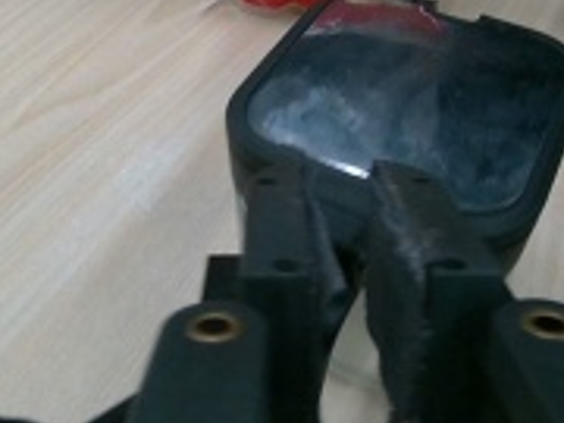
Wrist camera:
Give me the range from the camera to pixel (289, 374). Answer in m.
=> 0.080 m
What distance is pixel (527, 133) from the camera at in m?
=> 0.145 m
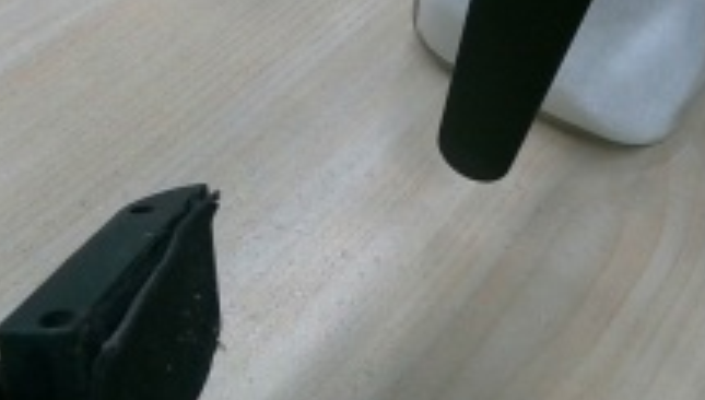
Give me the range from the camera to pixel (181, 122). Answer in m.
=> 0.164 m
What distance is pixel (614, 129) from the camera at in m?
=> 0.162 m
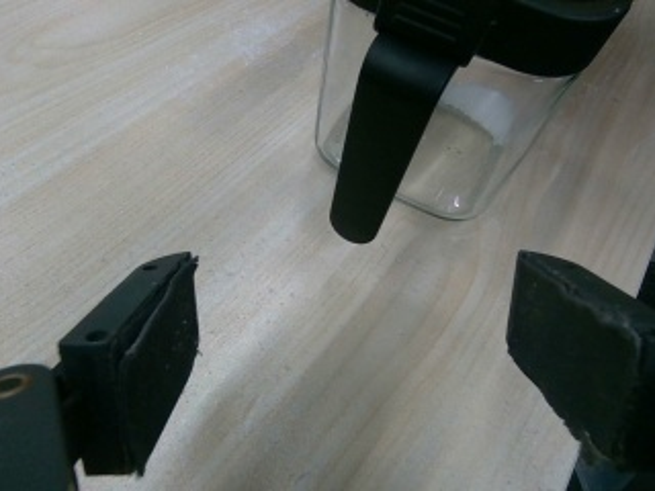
Give me the range from the camera to pixel (23, 158). Answer in m.
=> 0.159 m
What distance is pixel (283, 113) from the camera at in m?
=> 0.189 m
